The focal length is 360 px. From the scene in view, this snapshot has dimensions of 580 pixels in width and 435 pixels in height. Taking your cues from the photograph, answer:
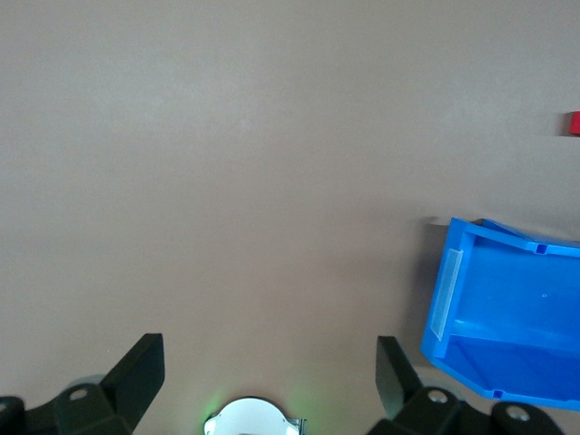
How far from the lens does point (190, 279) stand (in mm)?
659

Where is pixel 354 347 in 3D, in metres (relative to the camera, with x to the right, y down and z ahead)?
(0.120, 0.243, 0.670)

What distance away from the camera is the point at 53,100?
0.610m

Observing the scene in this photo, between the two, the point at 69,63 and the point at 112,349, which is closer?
the point at 69,63

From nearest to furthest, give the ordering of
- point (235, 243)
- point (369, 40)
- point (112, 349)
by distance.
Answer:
point (369, 40) < point (235, 243) < point (112, 349)

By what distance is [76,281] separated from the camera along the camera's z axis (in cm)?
66.9

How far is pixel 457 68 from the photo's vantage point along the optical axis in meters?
0.572

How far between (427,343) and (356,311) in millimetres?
135

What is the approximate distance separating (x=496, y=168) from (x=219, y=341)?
0.577m

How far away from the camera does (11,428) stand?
9.5cm

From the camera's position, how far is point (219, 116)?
1.976ft

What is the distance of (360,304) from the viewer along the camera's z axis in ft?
2.142

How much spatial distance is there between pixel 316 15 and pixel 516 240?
44.6 centimetres

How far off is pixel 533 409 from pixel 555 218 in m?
0.644

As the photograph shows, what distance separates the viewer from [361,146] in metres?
0.601

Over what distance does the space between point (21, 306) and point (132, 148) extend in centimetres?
37.9

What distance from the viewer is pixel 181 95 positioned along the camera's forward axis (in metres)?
0.599

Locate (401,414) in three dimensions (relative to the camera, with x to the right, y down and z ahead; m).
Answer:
(0.030, 0.053, 0.095)

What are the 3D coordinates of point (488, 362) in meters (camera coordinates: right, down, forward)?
(0.335, 0.245, 0.598)

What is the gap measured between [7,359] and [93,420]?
2.717 feet

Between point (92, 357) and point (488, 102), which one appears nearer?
point (488, 102)

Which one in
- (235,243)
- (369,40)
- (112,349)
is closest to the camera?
(369,40)

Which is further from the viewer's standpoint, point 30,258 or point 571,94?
point 30,258
